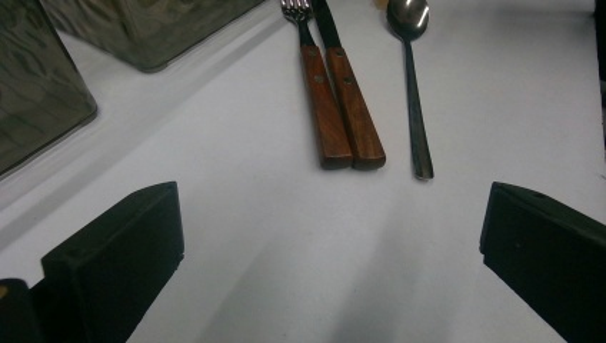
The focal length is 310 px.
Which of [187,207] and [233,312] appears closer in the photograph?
[233,312]

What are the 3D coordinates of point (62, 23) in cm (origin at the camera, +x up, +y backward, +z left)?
(9.8, -20.3, 15.9)

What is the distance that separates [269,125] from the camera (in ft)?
0.575

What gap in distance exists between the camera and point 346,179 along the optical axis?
158 millimetres

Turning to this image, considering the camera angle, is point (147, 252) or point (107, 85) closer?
point (147, 252)

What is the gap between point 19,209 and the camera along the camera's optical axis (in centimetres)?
13.3

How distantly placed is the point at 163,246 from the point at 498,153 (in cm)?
18.1

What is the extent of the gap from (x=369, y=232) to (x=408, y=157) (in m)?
0.053

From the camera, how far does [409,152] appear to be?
172 millimetres

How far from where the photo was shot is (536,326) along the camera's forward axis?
124 millimetres

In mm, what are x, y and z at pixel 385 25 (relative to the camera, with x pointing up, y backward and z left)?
(120, -252, -67)

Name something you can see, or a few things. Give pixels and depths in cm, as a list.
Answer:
- wooden-handled knife (350,100): 17.7 cm
- wooden-handled fork (319,100): 17.5 cm

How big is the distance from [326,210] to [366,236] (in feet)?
0.071

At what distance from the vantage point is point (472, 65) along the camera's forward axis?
0.752 ft

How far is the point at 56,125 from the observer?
150 millimetres

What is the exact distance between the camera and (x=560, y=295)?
6.3cm

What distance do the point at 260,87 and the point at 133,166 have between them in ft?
0.283

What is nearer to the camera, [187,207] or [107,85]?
[187,207]
